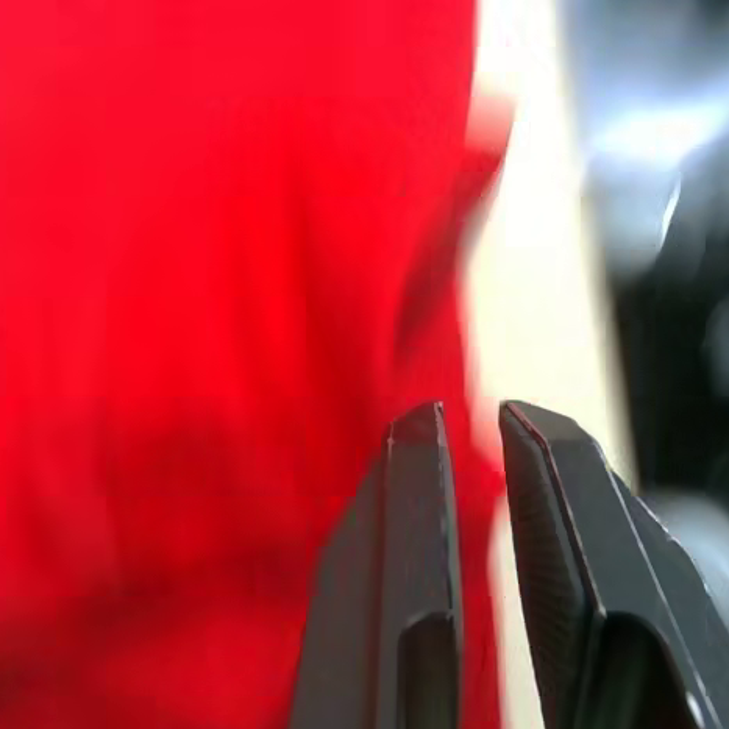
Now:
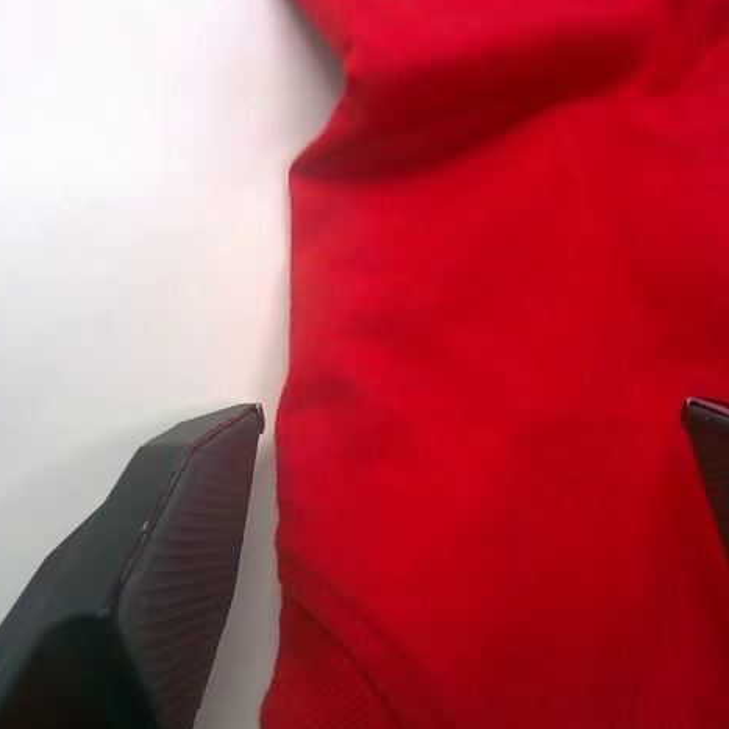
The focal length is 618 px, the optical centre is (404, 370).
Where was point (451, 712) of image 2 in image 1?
out of view
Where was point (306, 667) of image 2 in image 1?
out of view
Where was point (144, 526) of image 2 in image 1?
on the gripper
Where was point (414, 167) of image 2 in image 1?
out of view
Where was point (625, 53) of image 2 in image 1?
out of view
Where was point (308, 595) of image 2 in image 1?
out of view
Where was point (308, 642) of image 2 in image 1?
out of view
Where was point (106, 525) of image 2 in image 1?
on the gripper
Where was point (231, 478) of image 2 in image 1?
on the gripper
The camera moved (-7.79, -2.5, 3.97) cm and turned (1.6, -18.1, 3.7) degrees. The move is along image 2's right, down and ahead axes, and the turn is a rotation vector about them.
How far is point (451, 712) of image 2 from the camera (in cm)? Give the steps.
In image 1: out of view, so can't triangulate
Estimated depth ≈ 7.9 cm
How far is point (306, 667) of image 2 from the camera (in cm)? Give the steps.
In image 1: out of view, so can't triangulate
Estimated depth ≈ 8.1 cm
